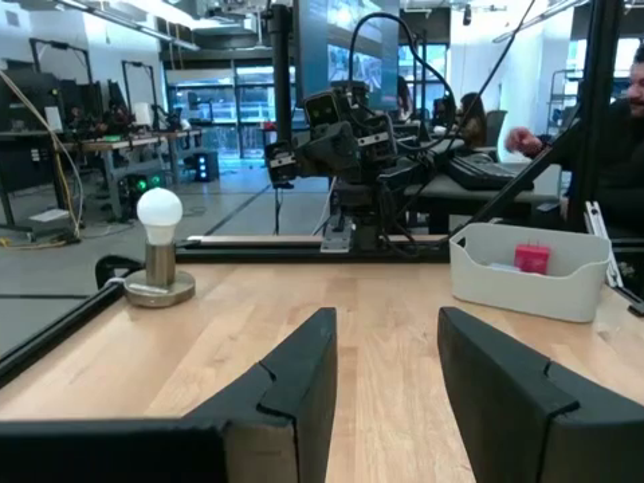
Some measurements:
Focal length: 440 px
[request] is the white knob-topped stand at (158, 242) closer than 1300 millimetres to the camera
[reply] Yes
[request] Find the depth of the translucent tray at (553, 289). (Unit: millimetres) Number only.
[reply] 501
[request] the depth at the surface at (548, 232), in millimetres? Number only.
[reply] 614
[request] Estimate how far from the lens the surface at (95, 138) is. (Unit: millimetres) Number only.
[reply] 4760
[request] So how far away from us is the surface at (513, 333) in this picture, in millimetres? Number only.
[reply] 487
